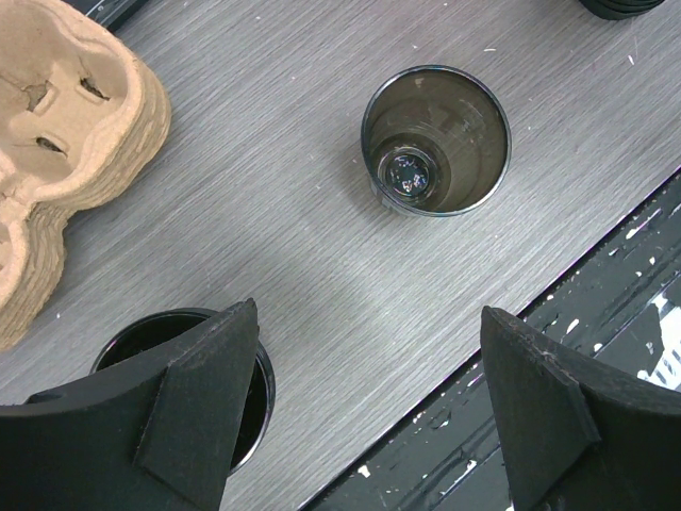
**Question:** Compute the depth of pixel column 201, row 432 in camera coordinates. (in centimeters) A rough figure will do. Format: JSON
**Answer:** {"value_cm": 10}

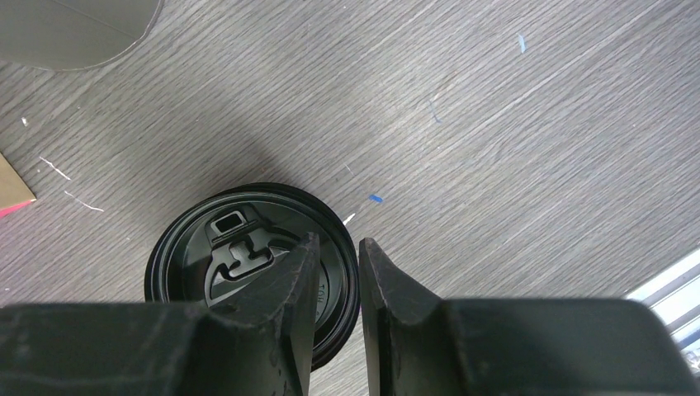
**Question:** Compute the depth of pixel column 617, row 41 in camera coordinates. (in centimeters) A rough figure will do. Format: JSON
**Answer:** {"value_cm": 20}

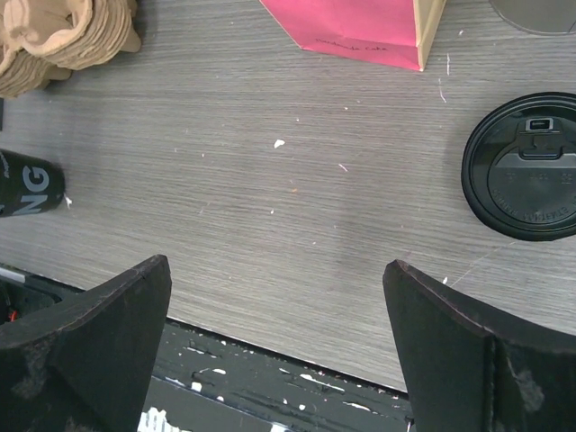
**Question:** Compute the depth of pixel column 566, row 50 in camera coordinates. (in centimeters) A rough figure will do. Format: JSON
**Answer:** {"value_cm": 28}

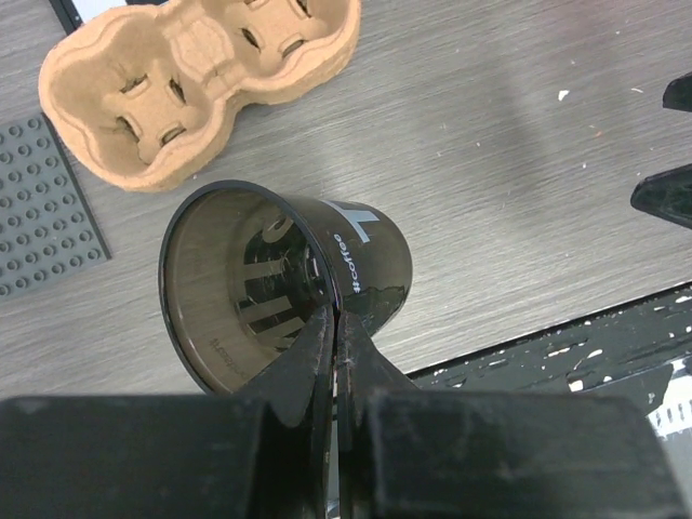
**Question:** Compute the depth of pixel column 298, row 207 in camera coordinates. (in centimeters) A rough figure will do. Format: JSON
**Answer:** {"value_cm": 16}

